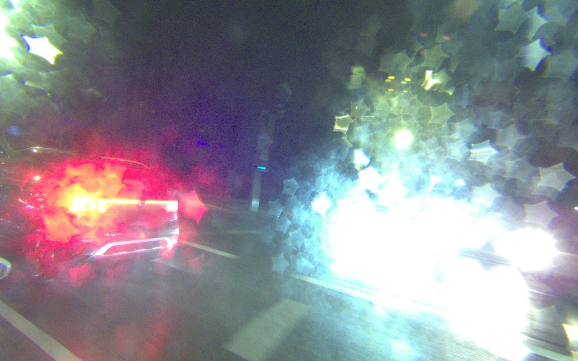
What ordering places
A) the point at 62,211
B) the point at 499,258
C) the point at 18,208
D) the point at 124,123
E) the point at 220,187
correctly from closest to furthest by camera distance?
the point at 62,211 → the point at 18,208 → the point at 499,258 → the point at 124,123 → the point at 220,187

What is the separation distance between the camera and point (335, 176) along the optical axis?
67.5m

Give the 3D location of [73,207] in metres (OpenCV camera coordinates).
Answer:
(-2.41, 0.20, 3.29)

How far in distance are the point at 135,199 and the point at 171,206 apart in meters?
0.53

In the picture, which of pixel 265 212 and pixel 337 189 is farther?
pixel 337 189

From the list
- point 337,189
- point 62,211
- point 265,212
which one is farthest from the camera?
point 337,189

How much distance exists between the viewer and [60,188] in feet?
12.0

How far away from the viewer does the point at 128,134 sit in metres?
25.0

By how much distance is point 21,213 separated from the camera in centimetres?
375

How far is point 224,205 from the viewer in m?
17.4

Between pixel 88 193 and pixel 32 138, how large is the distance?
2259 cm

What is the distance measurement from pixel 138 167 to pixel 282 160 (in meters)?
61.1

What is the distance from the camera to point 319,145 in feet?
260

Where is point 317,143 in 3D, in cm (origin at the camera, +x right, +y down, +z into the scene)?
(724, -1164, 7891)

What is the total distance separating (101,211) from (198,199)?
48.7 ft

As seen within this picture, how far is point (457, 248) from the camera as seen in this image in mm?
14409

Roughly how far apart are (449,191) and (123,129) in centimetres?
6645

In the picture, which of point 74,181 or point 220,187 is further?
point 220,187

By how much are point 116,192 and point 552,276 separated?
40.2 feet

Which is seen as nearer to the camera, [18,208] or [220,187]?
[18,208]

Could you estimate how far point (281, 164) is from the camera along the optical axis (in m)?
62.7

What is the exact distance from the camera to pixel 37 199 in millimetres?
3579

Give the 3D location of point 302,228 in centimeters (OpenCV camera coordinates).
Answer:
(53, 164, 1259)
